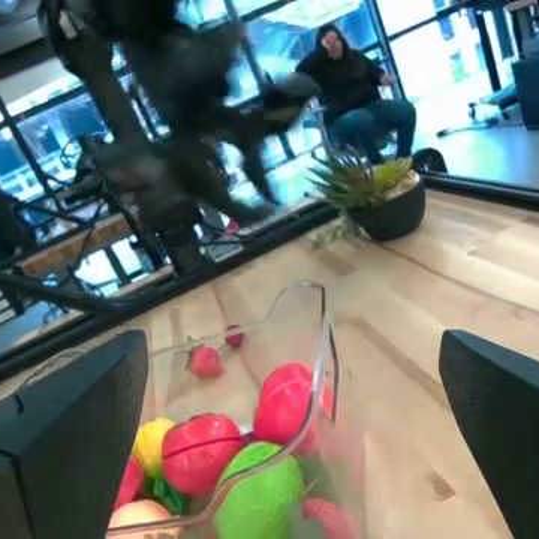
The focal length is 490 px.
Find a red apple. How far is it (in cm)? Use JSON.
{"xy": [205, 440], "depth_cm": 31.1}
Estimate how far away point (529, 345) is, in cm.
34.7
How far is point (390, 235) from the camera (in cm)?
59.9
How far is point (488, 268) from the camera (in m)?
0.460
